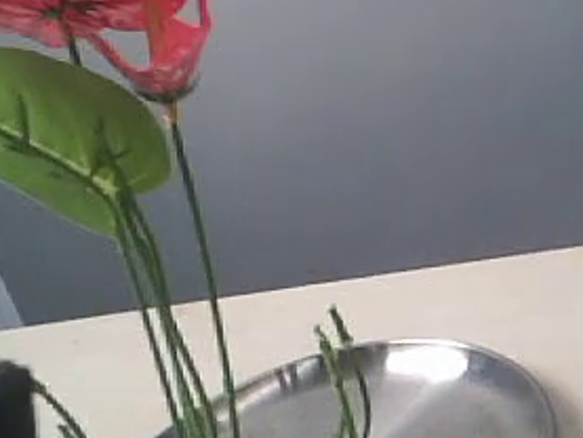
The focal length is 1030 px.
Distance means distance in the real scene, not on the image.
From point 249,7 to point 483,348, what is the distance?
520 millimetres

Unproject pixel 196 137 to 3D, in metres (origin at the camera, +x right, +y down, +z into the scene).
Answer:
(-0.097, -0.084, 1.083)

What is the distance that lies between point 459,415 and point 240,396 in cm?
14.8

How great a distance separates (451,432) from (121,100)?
0.27 metres

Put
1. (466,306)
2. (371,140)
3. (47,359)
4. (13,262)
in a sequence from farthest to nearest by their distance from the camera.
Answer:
(13,262) → (371,140) → (47,359) → (466,306)

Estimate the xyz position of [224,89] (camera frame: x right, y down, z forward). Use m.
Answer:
(-0.067, -0.130, 1.045)

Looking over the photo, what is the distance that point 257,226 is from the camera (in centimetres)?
110.1

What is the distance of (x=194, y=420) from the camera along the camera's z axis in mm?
375

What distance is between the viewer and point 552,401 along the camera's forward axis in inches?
21.18

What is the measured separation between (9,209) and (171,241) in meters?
0.23

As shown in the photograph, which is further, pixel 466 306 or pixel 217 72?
pixel 217 72

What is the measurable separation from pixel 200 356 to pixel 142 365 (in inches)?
1.84

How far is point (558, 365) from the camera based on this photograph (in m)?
0.57

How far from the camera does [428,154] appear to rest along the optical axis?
0.99m

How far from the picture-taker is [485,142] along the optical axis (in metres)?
0.96

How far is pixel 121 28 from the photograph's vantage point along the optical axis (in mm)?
388

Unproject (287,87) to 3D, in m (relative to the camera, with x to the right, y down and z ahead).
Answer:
(-0.004, -0.129, 1.017)

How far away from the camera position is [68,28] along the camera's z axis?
1.246 feet

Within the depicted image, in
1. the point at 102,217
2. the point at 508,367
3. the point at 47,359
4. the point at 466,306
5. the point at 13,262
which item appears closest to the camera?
the point at 102,217

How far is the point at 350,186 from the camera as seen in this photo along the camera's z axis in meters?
1.04

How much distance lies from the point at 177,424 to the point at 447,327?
0.32m

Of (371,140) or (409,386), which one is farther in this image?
(371,140)

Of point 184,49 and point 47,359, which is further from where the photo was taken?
point 47,359
